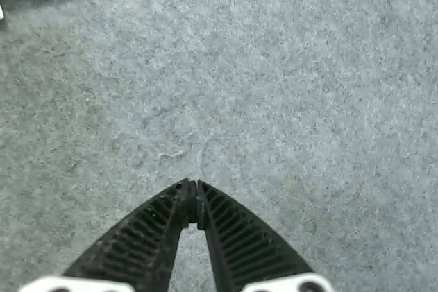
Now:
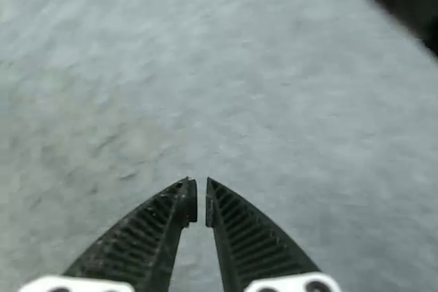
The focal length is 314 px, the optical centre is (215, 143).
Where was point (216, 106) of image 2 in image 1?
[285, 98]
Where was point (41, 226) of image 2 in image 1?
[73, 194]
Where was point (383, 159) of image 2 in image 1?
out of view
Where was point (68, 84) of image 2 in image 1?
[124, 39]
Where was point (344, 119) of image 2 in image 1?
[421, 141]
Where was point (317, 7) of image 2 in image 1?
[422, 5]
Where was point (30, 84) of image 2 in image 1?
[80, 29]
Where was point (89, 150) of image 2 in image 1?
[137, 120]
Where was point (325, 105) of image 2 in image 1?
[405, 120]
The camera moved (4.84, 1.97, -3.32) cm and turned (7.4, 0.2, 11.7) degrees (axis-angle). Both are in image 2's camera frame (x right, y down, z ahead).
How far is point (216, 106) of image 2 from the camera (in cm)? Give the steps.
In image 1: (285, 98)
Lens distortion: small
With the camera's turn undone = (285, 98) rotated by (-7.4, -0.2, -11.7) degrees = (277, 126)
Shift in x = 277 − 216 = 61 px
Pixels from centre = 277 − 215 = 62 px
Depth = (focal length × move right − pixels from centre × move ahead) / shift = (314 × 4.84 − 62 × (-3.32)) / 61 = (1519.76 − (-205.84)) / 61 = 1725.6 / 61 = 28.3 cm
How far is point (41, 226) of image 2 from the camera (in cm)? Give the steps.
In image 1: (73, 194)
Lens distortion: small
With the camera's turn undone = (73, 194) rotated by (-7.4, -0.2, -11.7) degrees = (85, 266)
Shift in x = 85 − 41 = 44 px
Pixels from centre = 85 − 215 = -130 px
Depth = (focal length × move right − pixels from centre × move ahead) / shift = (314 × 4.84 − (-130) × (-3.32)) / 44 = (1519.76 − 431.6) / 44 = 1088.16 / 44 = 24.7 cm
